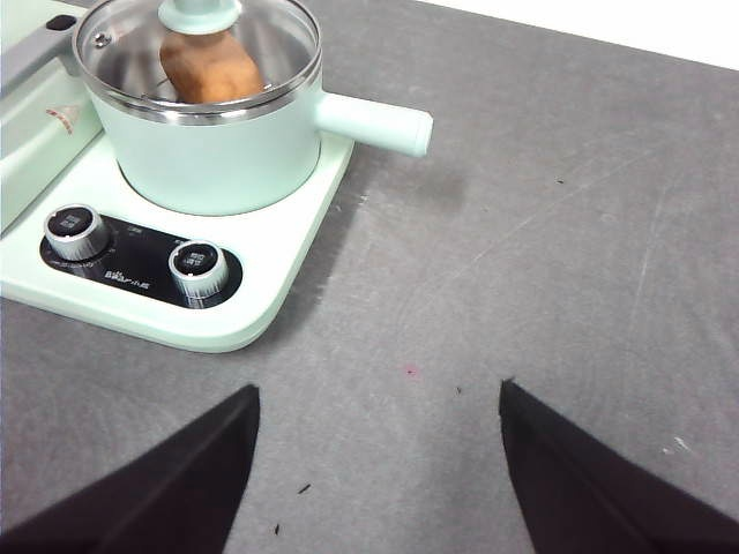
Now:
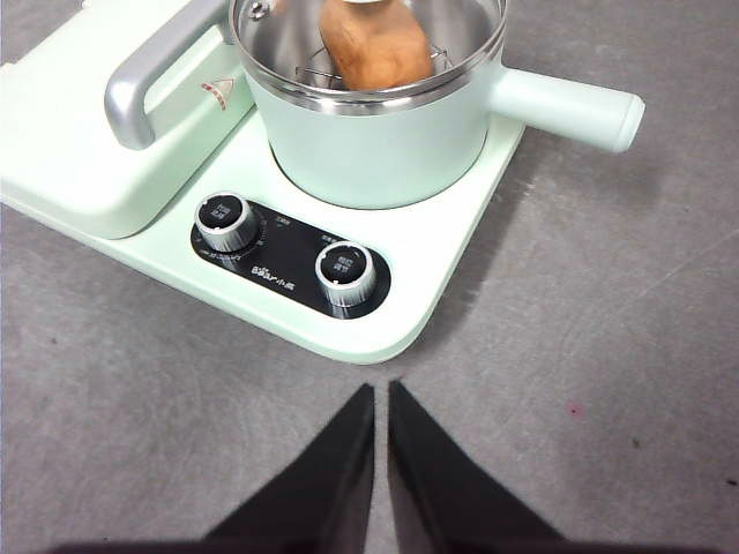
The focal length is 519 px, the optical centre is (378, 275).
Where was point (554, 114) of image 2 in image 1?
[366, 128]
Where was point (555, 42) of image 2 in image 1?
[377, 84]
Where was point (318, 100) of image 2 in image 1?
[162, 113]
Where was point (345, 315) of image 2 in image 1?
[201, 306]
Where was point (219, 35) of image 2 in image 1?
[62, 66]
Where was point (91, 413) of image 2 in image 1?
out of view
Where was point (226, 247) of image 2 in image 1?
[78, 256]
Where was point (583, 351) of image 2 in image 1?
[414, 324]
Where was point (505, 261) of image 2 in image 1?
[346, 259]
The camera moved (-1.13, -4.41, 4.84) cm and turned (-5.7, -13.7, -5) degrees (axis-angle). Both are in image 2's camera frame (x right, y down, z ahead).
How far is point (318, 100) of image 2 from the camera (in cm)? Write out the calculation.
Match in image 1: (162, 113)
Lens distortion: small
With the camera's turn undone = (162, 113) rotated by (5.7, 13.7, 5) degrees = (308, 54)
Parallax in y = 54 - 100 = -46 px
Pixels from centre = 54 - 275 = -221 px
Depth = (focal length * move down - pixels from centre * move ahead) / parallax = (519 * (-4.41) - (-221) * 4.84) / (-46) = (-2288.79 - (-1069.64)) / (-46) = -1219.15 / (-46) = 26.5 cm
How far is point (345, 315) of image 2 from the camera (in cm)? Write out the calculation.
Match in image 1: (201, 306)
Lens distortion: small
With the camera's turn undone = (201, 306) rotated by (5.7, 13.7, 5) degrees = (332, 244)
Parallax in y = 244 - 315 = -71 px
Pixels from centre = 244 - 275 = -31 px
Depth = (focal length * move down - pixels from centre * move ahead) / parallax = (519 * (-4.41) - (-31) * 4.84) / (-71) = (-2288.79 - (-150.04)) / (-71) = -2138.75 / (-71) = 30.1 cm
